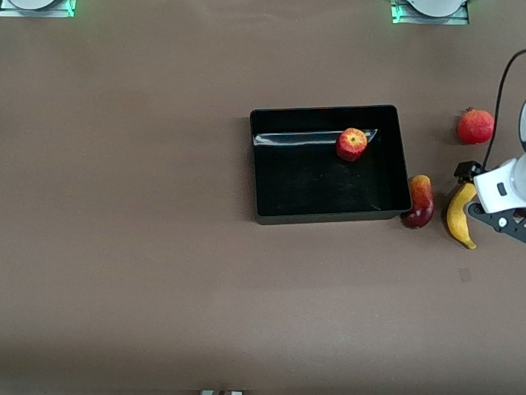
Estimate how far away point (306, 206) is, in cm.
108.9
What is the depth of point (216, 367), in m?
0.98
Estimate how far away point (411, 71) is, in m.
1.21
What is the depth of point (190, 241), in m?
1.07
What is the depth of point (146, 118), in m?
1.17
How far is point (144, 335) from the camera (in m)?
1.00
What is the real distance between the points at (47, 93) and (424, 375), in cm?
105.6
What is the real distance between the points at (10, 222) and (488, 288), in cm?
105.2
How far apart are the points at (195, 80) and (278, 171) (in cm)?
30.9
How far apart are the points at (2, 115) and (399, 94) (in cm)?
96.5
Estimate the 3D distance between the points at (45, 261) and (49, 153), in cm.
25.3
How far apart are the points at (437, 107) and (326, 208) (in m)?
0.38
